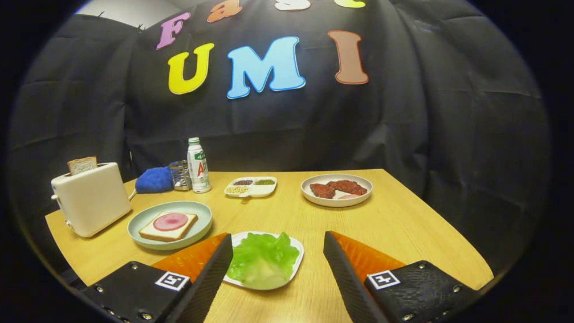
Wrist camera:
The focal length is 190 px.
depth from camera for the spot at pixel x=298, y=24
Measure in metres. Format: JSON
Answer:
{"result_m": 0.627}
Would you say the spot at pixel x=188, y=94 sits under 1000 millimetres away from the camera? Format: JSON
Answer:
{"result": true}
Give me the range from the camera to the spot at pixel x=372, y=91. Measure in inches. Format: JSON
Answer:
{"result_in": 25.0}
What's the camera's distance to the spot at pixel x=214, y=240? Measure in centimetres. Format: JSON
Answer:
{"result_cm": 12.4}
